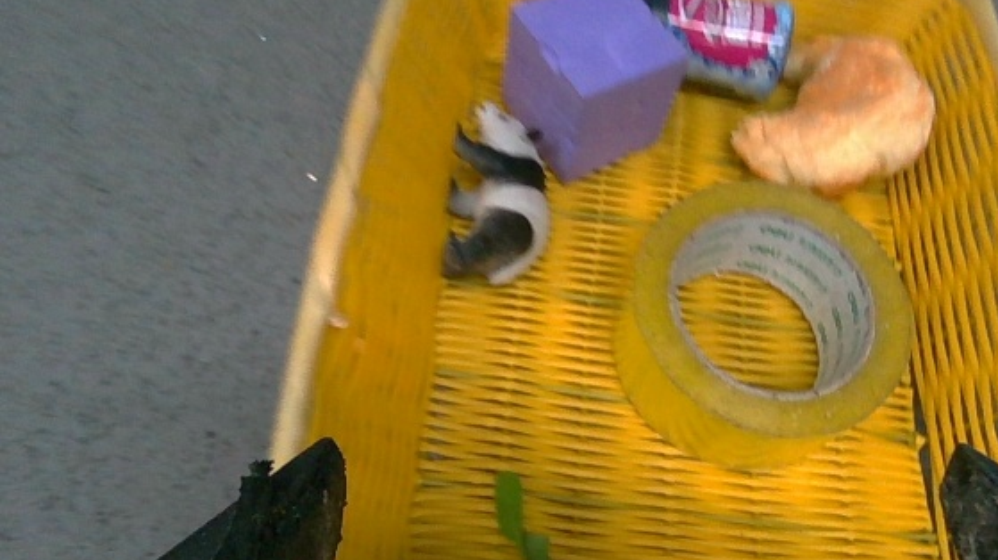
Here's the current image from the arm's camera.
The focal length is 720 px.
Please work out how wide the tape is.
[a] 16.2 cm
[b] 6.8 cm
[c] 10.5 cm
c

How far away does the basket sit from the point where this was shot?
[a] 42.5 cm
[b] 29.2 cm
b

